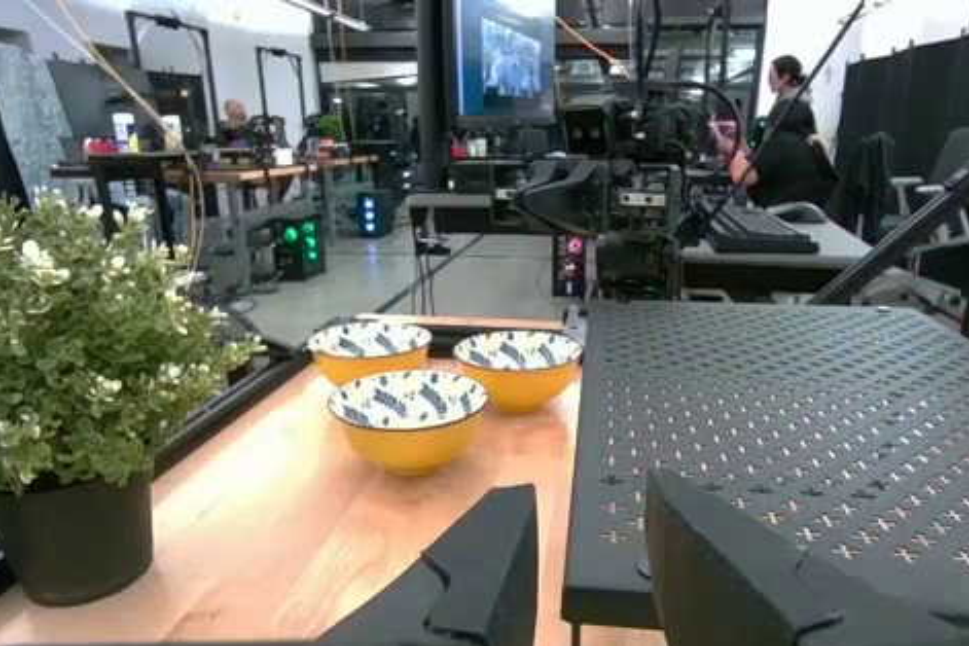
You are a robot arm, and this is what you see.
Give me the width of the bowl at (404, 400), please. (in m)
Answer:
Approx. 0.10 metres
